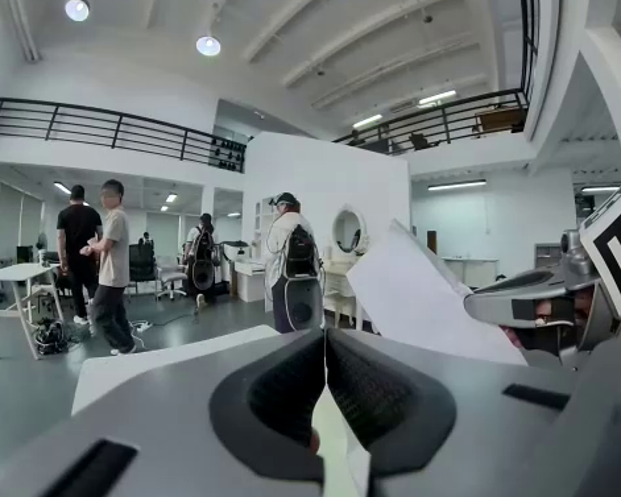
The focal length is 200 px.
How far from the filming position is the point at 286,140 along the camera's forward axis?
13.507 feet

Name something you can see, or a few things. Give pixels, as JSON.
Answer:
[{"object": "sheet", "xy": [412, 292]}]

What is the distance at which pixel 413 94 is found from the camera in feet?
19.541

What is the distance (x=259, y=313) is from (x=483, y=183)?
581.6 centimetres

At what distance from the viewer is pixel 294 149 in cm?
392.7

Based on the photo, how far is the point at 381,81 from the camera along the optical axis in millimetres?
5783

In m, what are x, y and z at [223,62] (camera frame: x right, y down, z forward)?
(-3.014, -6.019, 4.761)

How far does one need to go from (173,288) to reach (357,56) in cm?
888.8

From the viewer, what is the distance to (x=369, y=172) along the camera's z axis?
9.126 ft

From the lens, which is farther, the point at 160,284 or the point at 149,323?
the point at 160,284

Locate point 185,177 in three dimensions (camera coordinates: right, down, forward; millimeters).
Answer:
(-3222, -1756, 4501)

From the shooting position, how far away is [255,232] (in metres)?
4.363

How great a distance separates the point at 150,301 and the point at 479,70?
37.912 feet

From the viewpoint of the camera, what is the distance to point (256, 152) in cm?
503.5

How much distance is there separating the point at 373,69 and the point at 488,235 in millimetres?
6723

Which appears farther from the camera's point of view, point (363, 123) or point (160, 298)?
point (363, 123)

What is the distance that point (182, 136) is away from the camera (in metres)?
4.364

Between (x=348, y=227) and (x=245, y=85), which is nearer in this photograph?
(x=348, y=227)
